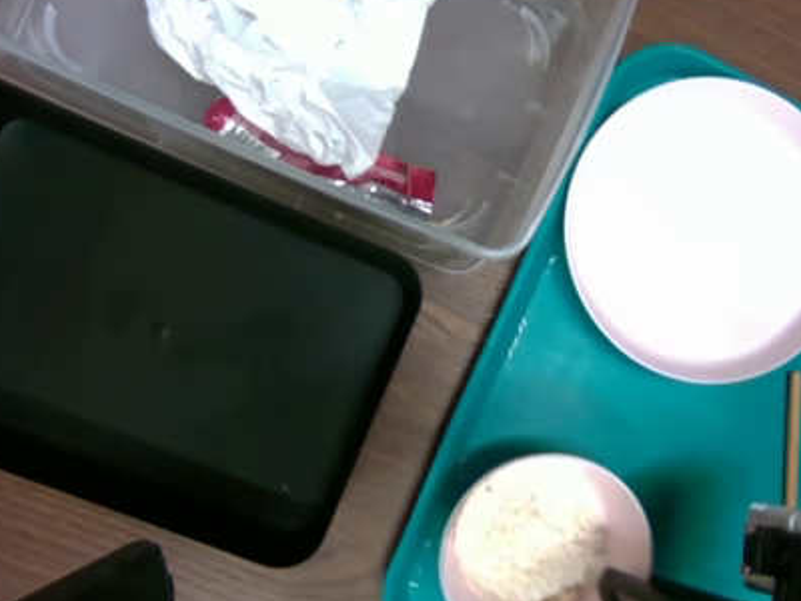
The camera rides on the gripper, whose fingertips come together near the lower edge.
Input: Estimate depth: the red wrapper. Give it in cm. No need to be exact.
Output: 35 cm.
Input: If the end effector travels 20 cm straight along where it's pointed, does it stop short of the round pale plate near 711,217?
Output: yes
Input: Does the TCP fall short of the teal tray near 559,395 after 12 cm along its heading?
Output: yes
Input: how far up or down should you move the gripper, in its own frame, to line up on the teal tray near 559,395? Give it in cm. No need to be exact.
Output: The TCP, moving up or down in the gripper's own frame to center on the teal tray near 559,395, needs to go 13 cm down.
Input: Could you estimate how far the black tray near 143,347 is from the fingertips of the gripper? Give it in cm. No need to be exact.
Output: 35 cm.
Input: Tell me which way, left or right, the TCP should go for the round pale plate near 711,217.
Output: Right, as far as I can tell.
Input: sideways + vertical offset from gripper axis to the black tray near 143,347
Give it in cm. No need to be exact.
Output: Move the gripper 20 cm left and 9 cm down.
